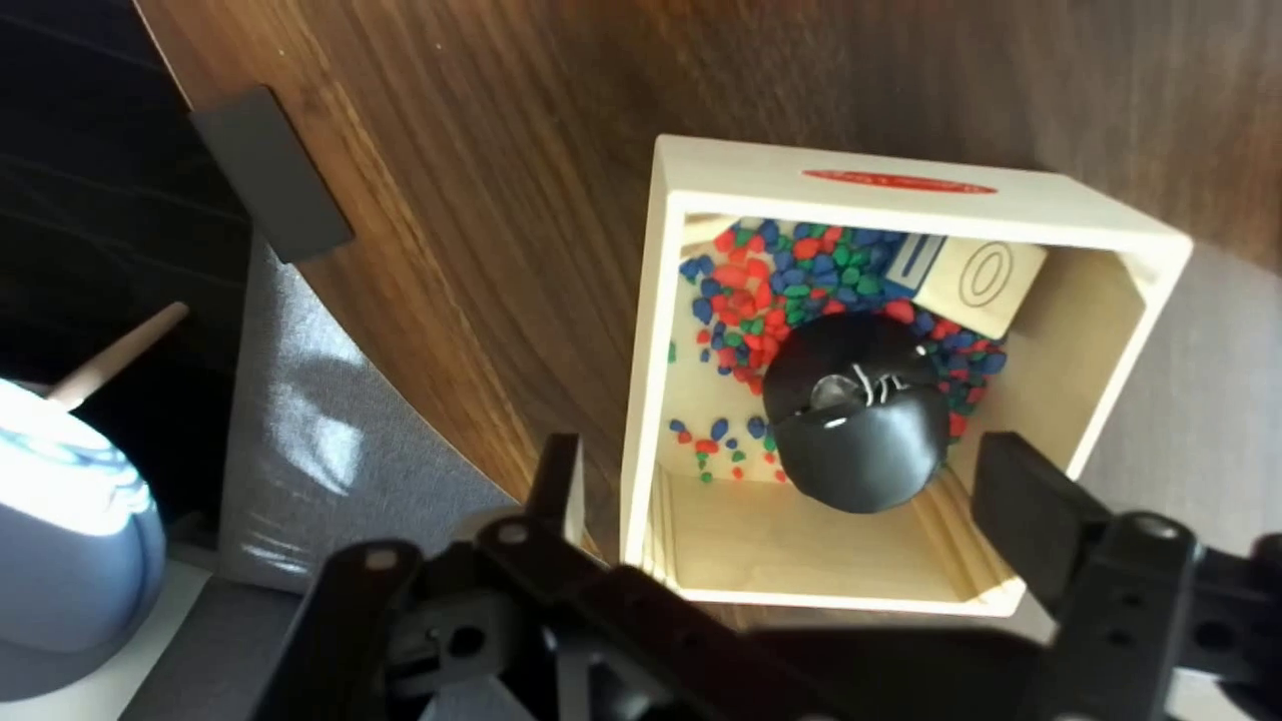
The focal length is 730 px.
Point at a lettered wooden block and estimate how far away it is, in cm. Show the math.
Position in the image: (964, 276)
Endpoints: (904, 240), (1024, 296)
Size in pixels = sqrt((1024 - 904)^2 + (296 - 240)^2) = 132 px
Actual size: about 3.7 cm
Distance = focal length * actual size / size in pixels = 730 * 3.7 / 132 = 20.5 cm
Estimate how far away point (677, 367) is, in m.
0.259
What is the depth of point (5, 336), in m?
1.352
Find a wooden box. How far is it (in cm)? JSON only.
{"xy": [745, 544], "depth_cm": 25.5}
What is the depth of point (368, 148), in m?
0.221
